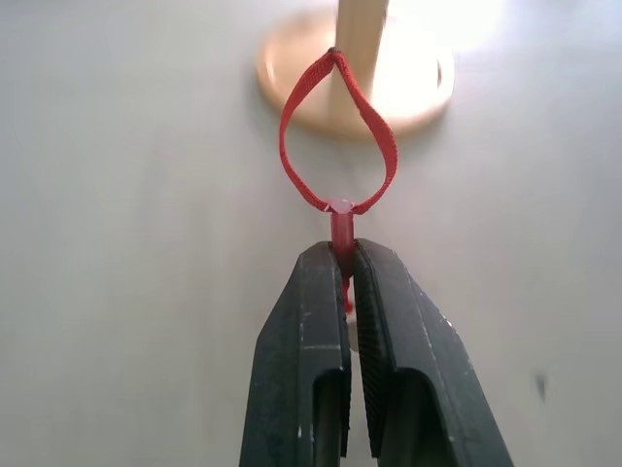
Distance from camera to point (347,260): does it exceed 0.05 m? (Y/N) Y
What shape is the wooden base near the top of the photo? The wooden base is round, like a disc.
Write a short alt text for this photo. Gripper holding a red strap loop near a wooden stand
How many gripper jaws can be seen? Two jaws
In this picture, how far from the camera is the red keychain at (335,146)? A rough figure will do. approx. 0.22 m
